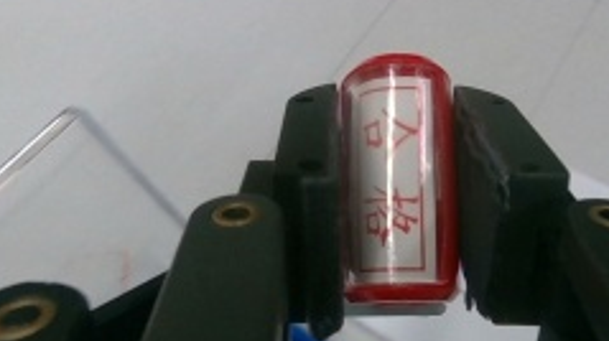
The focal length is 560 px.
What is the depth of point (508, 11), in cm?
28.8
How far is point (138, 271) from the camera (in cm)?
22.5
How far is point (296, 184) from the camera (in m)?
0.085
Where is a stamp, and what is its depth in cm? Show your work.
Position in the image: (398, 187)
Edges: (394, 54), (401, 303)
Size in pixels = √((401 - 394)² + (303 - 54)²) = 249 px
Actual size ≈ 4.8 cm
Depth = focal length · actual size / size in pixels = 560 · 4.8 / 249 = 10.8 cm
